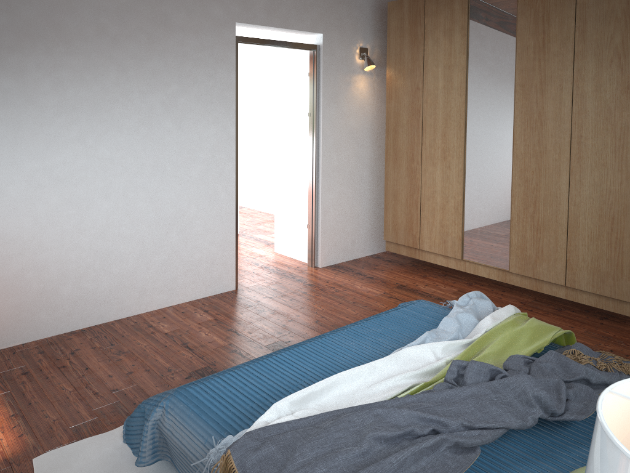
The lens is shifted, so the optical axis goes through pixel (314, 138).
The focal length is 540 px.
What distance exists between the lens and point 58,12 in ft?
11.3

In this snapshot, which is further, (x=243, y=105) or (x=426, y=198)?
(x=243, y=105)

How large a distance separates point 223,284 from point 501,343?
7.96 ft

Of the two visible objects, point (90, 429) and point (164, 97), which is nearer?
point (90, 429)

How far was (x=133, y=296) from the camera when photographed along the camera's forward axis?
387 cm

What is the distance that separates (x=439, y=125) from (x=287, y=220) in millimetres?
1813

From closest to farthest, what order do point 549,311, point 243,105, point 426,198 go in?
point 549,311 → point 426,198 → point 243,105

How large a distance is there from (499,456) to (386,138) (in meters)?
3.48

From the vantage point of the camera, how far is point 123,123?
12.3 ft

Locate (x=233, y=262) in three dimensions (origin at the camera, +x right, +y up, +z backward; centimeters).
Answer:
(-67, -102, -442)

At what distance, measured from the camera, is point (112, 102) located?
370 centimetres

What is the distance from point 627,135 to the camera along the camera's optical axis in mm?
3578

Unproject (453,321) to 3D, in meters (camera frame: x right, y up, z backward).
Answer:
(0.73, -0.97, -2.86)

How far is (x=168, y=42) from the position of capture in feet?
12.9

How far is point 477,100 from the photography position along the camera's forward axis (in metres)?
4.43

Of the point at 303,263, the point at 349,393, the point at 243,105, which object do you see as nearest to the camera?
the point at 349,393

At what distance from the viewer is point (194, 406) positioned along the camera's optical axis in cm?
218

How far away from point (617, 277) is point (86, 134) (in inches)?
146

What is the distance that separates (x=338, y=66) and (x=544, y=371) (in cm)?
341

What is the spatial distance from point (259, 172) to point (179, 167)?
376cm

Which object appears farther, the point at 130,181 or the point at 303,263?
the point at 303,263

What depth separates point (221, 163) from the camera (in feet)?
14.1

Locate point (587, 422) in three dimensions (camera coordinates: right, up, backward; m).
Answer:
(1.05, -1.10, -2.08)
